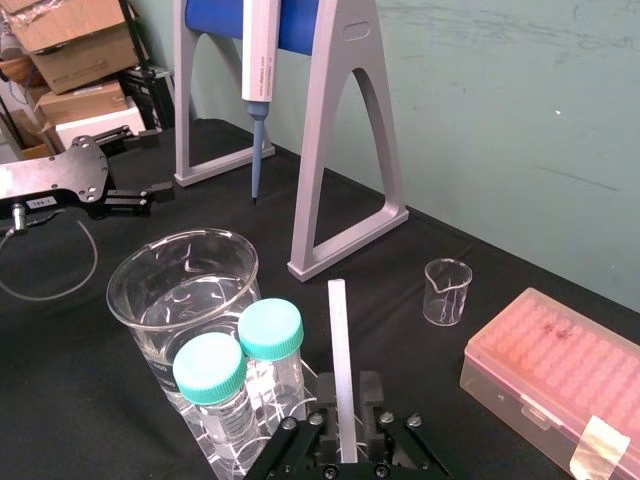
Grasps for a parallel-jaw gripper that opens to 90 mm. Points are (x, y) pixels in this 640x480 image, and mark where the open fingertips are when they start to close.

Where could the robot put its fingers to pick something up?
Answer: [[410, 291], [478, 305]]

